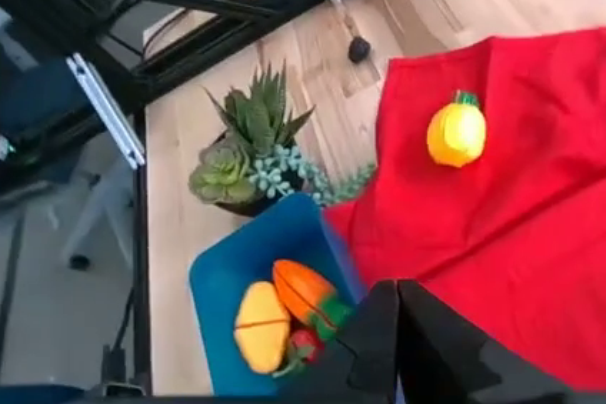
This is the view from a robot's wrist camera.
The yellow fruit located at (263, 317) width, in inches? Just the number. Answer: 1.7
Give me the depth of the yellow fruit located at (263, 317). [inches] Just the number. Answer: 15.0
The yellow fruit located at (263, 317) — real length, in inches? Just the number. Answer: 3.0
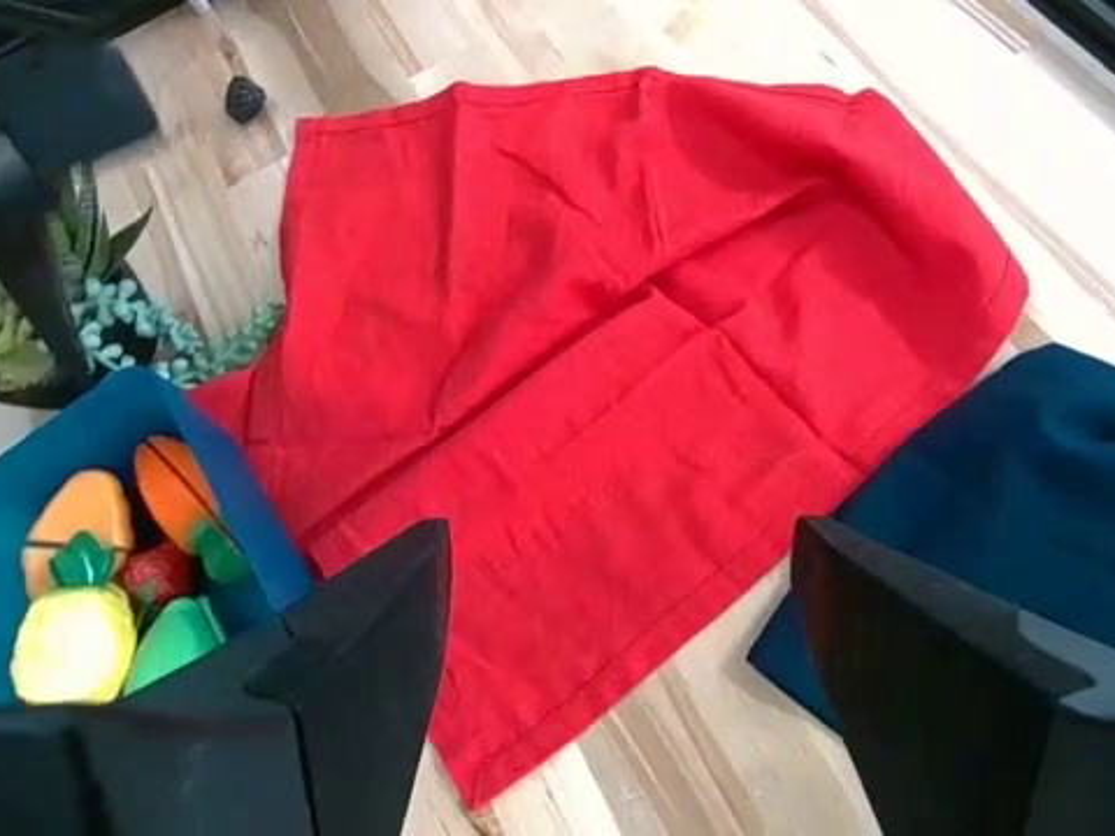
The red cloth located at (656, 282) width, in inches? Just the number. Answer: 14.8
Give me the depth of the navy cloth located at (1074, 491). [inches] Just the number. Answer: 11.9
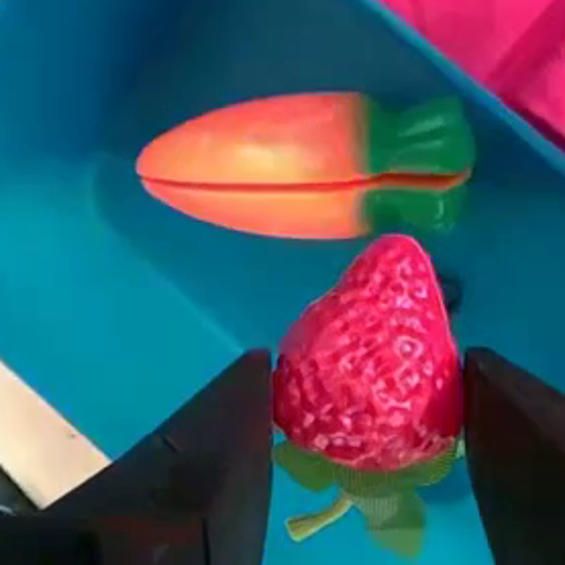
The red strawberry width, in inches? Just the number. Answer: 1.0
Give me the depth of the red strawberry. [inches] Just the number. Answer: 3.7
